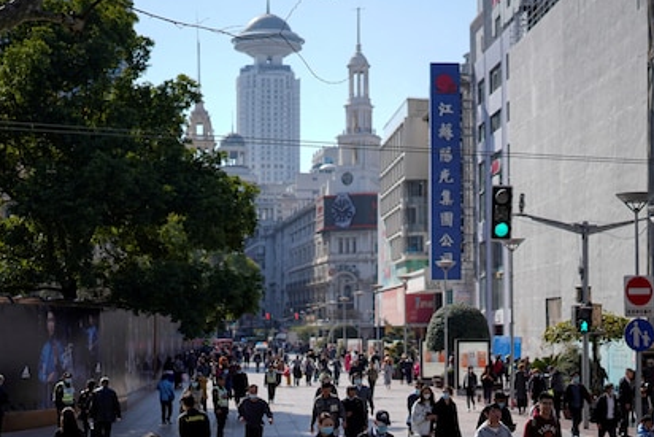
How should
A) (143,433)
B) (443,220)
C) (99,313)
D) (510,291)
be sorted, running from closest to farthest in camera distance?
(143,433), (99,313), (510,291), (443,220)

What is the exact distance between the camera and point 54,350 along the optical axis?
3243cm

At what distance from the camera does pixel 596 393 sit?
34201mm

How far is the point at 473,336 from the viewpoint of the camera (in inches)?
2215

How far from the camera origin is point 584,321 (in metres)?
23.8

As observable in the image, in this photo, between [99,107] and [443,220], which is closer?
[99,107]

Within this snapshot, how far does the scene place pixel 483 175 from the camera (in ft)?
234

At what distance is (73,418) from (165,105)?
26.4 meters

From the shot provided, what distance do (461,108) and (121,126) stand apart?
38075 mm

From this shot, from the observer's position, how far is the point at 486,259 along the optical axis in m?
74.7

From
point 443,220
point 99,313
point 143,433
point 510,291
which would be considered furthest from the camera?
point 443,220

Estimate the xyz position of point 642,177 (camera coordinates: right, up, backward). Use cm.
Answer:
(1256, 164, -4603)

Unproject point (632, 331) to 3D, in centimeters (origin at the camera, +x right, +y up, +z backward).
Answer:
(567, -209, -2131)

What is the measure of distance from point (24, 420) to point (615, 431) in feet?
52.6

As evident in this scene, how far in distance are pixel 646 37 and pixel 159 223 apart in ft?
68.5

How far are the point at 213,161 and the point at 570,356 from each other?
47.2 ft

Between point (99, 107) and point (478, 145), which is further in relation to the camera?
point (478, 145)

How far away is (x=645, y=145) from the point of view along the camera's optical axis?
45931mm

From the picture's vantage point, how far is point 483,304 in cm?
7564

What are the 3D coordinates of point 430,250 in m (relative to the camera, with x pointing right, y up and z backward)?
(6.43, -1.97, -71.28)

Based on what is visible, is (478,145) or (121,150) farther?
(478,145)

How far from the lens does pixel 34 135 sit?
3825 centimetres

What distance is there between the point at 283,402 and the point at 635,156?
17294 mm
